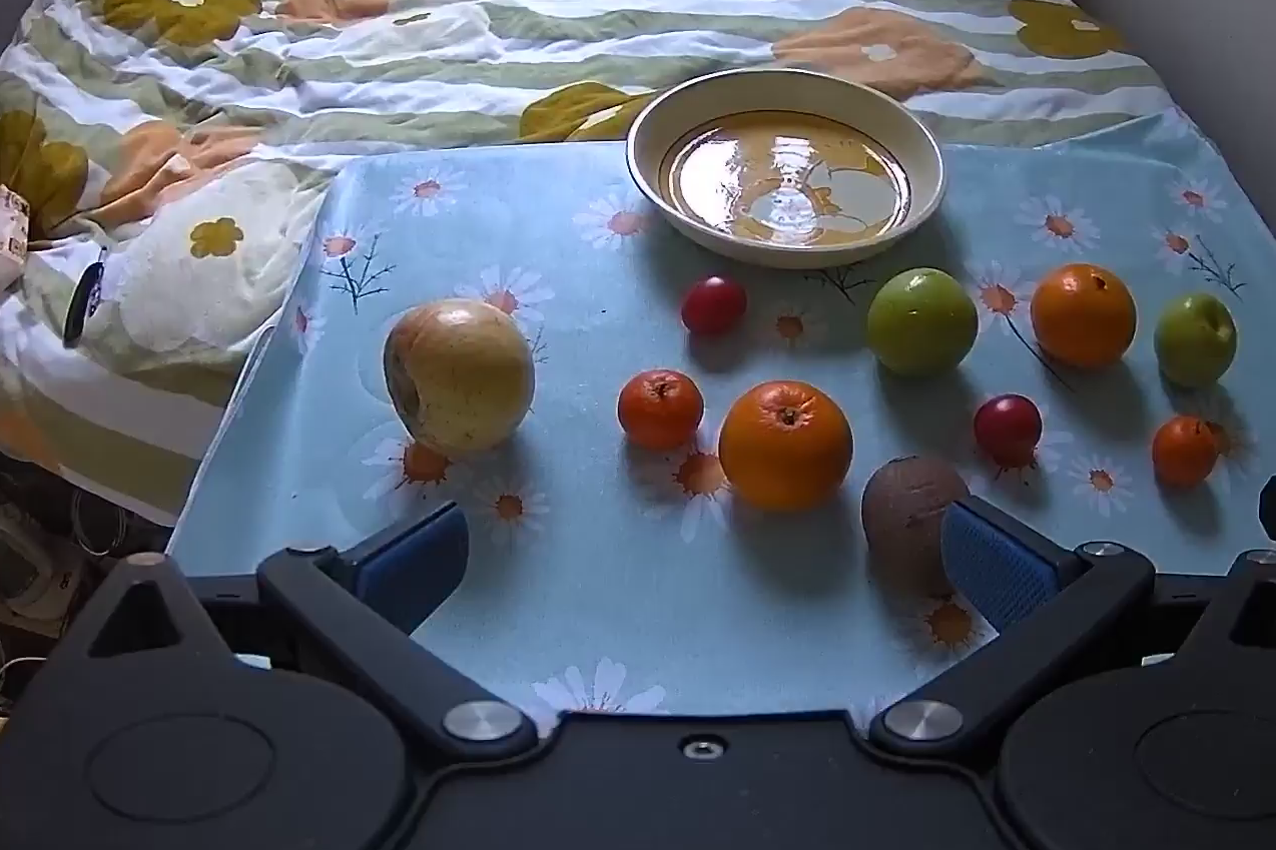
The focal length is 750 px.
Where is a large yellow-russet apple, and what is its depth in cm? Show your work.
Location: (456, 362)
Opposite edges: (441, 300), (479, 450)
Apparent size = sqrt((479 - 441)^2 + (450 - 300)^2) = 155 px
True size ≈ 6.7 cm
Depth = focal length * true size / apparent size = 750 * 6.7 / 155 = 32.4 cm
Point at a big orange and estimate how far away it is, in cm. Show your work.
Location: (784, 436)
Opposite edges: (718, 446), (851, 446)
Apparent size = 851 - 718 = 133 px
True size ≈ 5.6 cm
Depth = focal length * true size / apparent size = 750 * 5.6 / 133 = 31.6 cm
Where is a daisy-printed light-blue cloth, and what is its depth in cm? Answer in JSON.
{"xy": [617, 585], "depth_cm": 29.9}
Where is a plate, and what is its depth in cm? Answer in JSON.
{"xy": [790, 168], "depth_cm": 47.5}
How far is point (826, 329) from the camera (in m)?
0.393
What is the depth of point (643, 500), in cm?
32.6
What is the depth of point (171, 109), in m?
0.874
